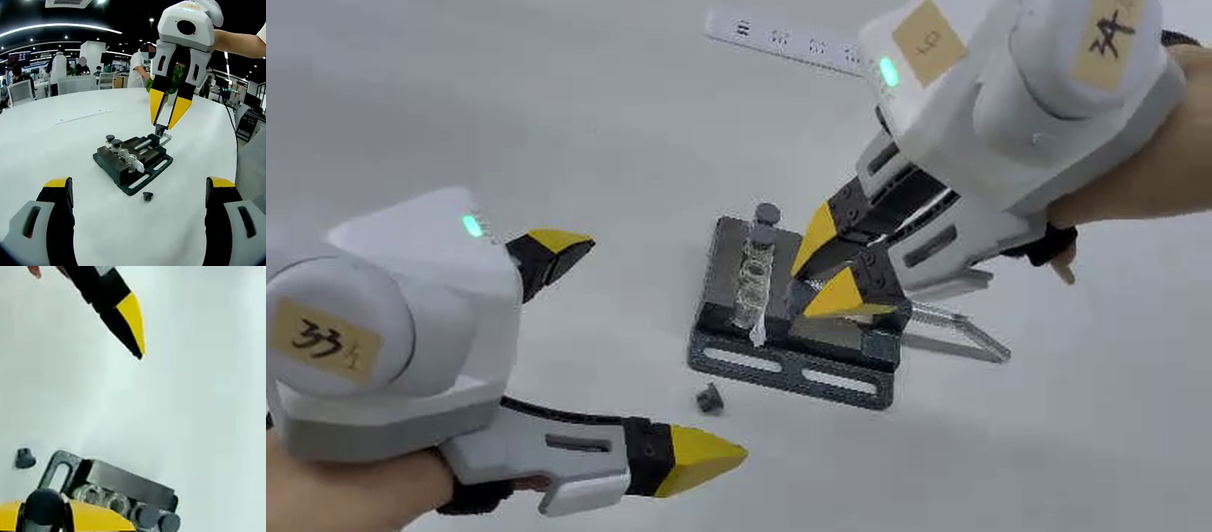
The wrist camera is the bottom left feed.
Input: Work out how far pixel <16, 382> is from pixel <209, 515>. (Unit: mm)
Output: 259 millimetres.
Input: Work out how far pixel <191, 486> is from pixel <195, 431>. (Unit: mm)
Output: 62 millimetres.
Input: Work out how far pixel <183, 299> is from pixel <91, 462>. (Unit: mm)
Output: 277 millimetres.
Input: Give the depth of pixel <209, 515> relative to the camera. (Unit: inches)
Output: 11.6 inches.
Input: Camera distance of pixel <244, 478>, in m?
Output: 0.329 metres.
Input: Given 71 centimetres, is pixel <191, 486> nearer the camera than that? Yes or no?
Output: Yes.
